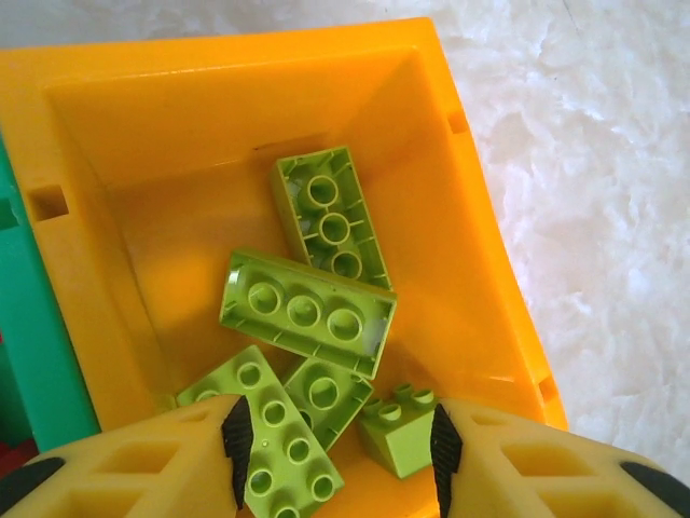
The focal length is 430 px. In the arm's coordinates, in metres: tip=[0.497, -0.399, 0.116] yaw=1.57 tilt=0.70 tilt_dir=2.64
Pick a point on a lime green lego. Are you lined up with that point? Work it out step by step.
Lime green lego: pixel (329, 317)
Where the gripper would land if it went straight down: (274, 382)
Gap right in the picture: about 0.018 m
Gap up in the picture: about 0.023 m
Picture right, in the arm's axes = (cos(yaw), sin(yaw)) = (cos(1.57), sin(1.57)) = (0.001, 1.000)
Picture up, in the arm's axes = (-sin(yaw), cos(yaw)) = (-1.000, 0.001)
Move = gap right * picture right + gap up * picture up = 0.018 * (0.001, 1.000) + 0.023 * (-1.000, 0.001) = (-0.023, 0.018) m
Target = tip + move = (0.497, -0.399) + (-0.023, 0.018) = (0.474, -0.381) m
Distance to move = sqrt((-0.023)^2 + 0.018^2) = 0.029 m
Lined up (within 0.02 m)? 0.029 >= 0.02, so no
